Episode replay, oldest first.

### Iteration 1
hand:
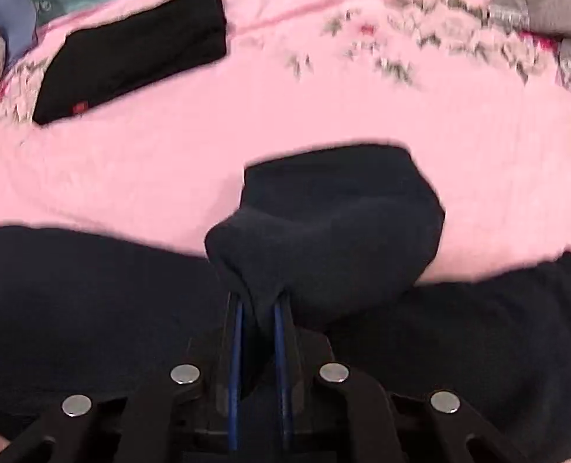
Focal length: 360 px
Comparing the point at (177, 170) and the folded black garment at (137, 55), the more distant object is the folded black garment at (137, 55).
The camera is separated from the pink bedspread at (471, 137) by 26.5 cm.
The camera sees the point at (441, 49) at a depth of 33.5 cm.
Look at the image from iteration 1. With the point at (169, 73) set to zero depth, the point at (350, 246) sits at -23.4 cm.

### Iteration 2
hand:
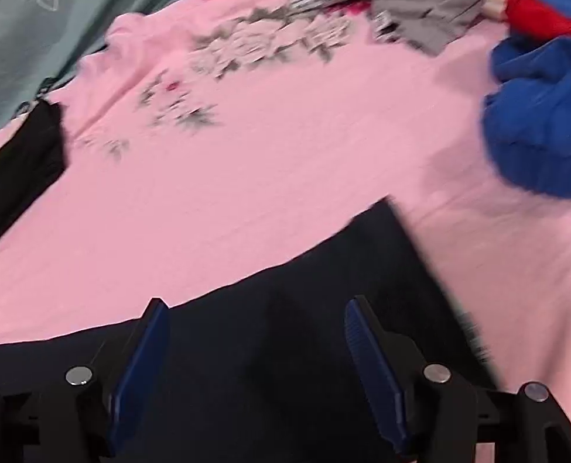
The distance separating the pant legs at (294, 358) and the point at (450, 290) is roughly 8.8 cm.
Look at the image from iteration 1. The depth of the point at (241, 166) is 28.7 cm.

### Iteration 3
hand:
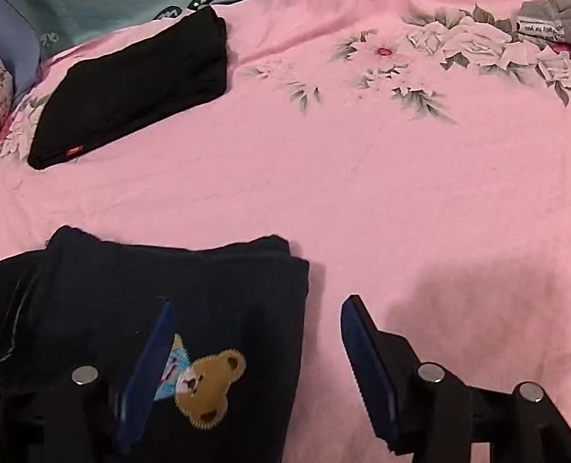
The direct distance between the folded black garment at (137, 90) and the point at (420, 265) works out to 33.3 cm.
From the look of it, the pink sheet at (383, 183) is 23.7 cm from the camera.
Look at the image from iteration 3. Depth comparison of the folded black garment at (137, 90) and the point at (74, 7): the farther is the point at (74, 7).
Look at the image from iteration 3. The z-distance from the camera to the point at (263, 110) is 32.1 cm.
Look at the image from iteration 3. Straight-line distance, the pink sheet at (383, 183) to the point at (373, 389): 17.5 cm.
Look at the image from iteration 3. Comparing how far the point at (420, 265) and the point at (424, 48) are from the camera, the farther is the point at (424, 48).
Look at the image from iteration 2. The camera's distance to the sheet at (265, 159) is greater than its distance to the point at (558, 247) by 12.5 cm.
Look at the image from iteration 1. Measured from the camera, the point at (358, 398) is 7.2 cm away.
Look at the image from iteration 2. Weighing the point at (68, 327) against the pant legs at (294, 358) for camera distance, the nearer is the pant legs at (294, 358).
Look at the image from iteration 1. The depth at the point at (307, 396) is 7.8 cm.
